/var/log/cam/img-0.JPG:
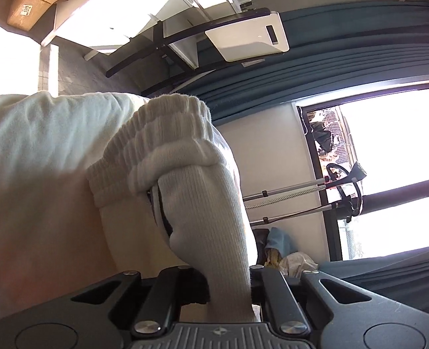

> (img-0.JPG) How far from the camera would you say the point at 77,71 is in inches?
around 38.3in
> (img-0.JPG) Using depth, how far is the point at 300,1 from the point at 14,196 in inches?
around 75.4in
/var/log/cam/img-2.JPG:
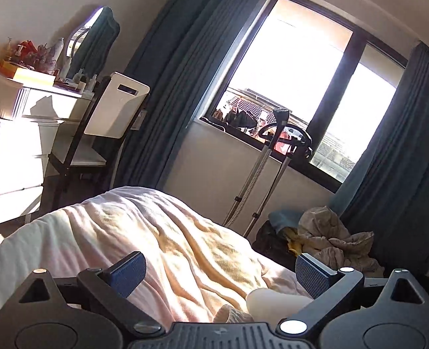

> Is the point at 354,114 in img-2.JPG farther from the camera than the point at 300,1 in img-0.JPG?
yes
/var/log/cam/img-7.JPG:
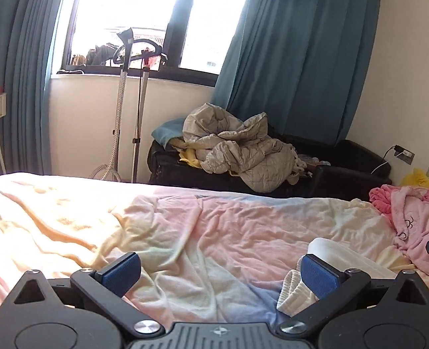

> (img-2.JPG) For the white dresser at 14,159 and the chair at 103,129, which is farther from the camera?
the chair
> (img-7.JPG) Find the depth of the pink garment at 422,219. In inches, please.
around 26.4in
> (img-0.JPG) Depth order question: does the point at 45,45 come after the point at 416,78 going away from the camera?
no
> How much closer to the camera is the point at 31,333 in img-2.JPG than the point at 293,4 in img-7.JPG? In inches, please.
53.9in
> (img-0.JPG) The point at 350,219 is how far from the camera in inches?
around 45.7in
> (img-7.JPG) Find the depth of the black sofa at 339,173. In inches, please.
around 49.2in
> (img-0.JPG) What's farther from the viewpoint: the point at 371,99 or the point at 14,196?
the point at 371,99
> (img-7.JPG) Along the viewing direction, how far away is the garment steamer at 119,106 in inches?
around 49.9in
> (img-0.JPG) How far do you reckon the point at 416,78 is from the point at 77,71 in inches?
around 84.2in
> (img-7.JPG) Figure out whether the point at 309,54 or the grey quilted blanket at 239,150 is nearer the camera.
the grey quilted blanket at 239,150
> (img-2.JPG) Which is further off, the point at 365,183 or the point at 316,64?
the point at 316,64
